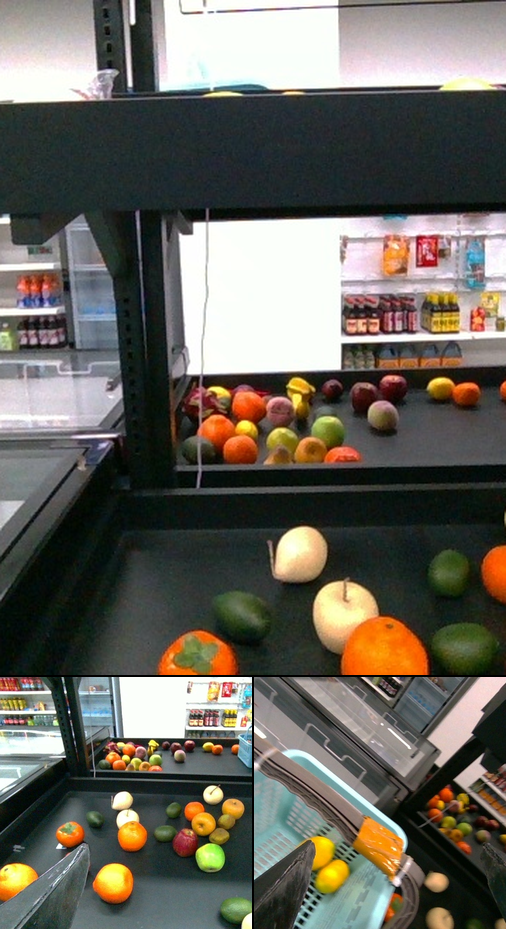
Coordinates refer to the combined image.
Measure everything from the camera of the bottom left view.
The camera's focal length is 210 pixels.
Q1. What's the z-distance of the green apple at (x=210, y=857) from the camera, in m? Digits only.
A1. 0.588

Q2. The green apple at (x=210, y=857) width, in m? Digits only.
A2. 0.084

